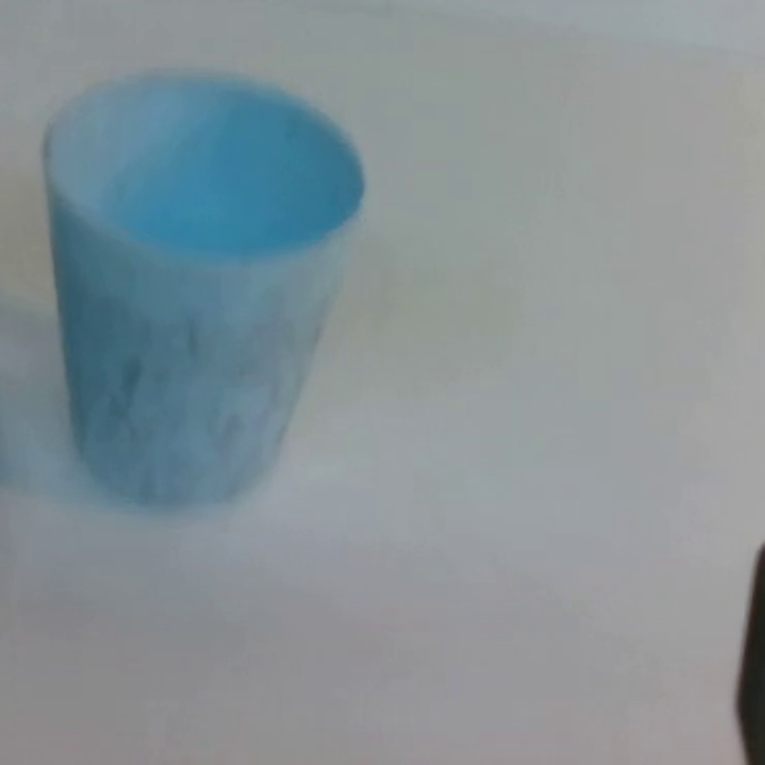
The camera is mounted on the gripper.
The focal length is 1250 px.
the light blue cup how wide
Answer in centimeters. 6.7 cm
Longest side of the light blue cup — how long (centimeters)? 11.2 cm
